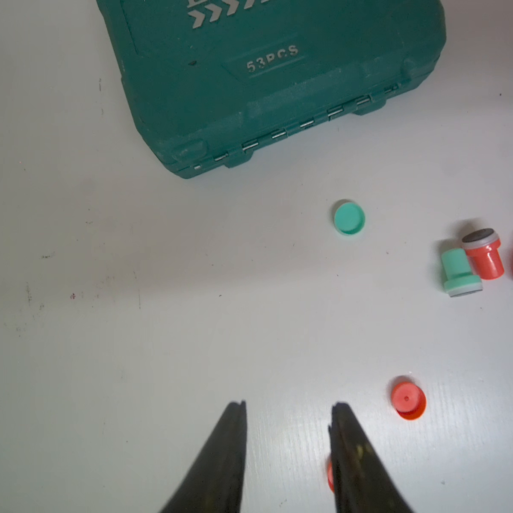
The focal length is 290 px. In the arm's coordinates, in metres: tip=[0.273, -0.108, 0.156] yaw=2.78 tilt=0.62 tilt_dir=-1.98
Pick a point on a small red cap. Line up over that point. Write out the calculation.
Small red cap: at (408, 399)
Going straight down, the gripper lands at: (284, 348)
Gap right in the picture ≈ 0.101 m
Gap up in the picture ≈ -0.039 m
Picture right, in the arm's axes = (cos(yaw), sin(yaw)) = (cos(2.78), sin(2.78)) = (-0.935, 0.354)
Picture up, in the arm's axes = (-sin(yaw), cos(yaw)) = (-0.354, -0.935)
Move = gap right · picture right + gap up · picture up = 0.101 · (-0.935, 0.354) + (-0.039) · (-0.354, -0.935) = (-0.081, 0.072) m
Target = tip + move = (0.273, -0.108) + (-0.081, 0.072) = (0.192, -0.036) m
Length of the move = √((-0.081)² + 0.072²) = 0.108 m
Already lined up (within 0.02 m)? 0.108 ≥ 0.02, so no
